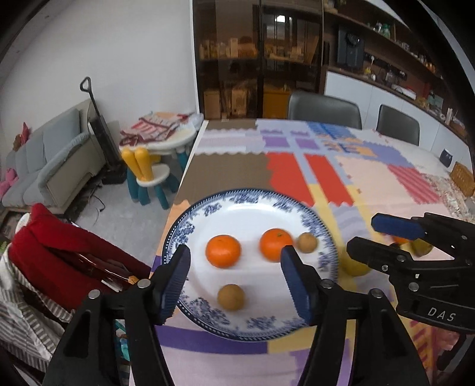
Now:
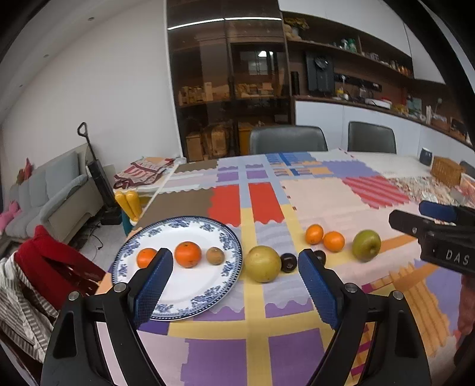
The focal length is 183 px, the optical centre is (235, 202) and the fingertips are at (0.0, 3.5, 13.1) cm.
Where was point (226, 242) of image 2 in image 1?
[312, 227]
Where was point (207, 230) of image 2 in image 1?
[284, 210]
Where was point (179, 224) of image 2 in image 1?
[244, 199]
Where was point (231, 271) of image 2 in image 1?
[330, 266]
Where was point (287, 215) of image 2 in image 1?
[355, 198]
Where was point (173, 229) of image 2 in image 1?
[237, 206]
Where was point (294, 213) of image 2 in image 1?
[360, 197]
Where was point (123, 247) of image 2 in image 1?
[172, 232]
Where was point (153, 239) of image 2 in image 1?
[212, 219]
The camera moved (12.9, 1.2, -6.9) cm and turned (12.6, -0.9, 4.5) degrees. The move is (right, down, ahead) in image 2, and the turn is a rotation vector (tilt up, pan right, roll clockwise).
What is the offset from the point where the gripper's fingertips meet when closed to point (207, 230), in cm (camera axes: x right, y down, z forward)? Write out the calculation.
Match in image 1: (284, 210)
Lens distortion: small
With the camera's turn undone = (284, 210) rotated by (-12.6, 0.9, -4.5) degrees = (291, 247)
Parallax in x = 291 - 207 = 84 px
Pixels from centre = 291 - 235 = 56 px
Depth = (focal length * move right - pixels from centre * move ahead) / parallax = (183 * 12.9 - 56 * (-6.9)) / 84 = (2360.7 - (-386.4)) / 84 = 2747.1 / 84 = 32.7 cm
Right of the camera: about -5.0 cm
Down from the camera: about 5.2 cm
From the fingertips = (right, down, depth) - fingertips = (-5.0, 5.2, 32.7) - (0.0, 3.5, 13.1) = (-5.0, 1.7, 19.6) cm
Between the fingers? no
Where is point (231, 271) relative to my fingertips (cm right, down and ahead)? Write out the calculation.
Match in image 1: (330, 266)
Lens distortion: too large to triangulate
Depth by eye: about 23.6 cm
Right of the camera: about -0.5 cm
Down from the camera: about 9.5 cm
From the fingertips = (right, down, depth) - fingertips = (-0.5, 9.5, 23.6) - (0.0, 3.5, 13.1) = (-0.5, 6.0, 10.5) cm
Between the fingers? no
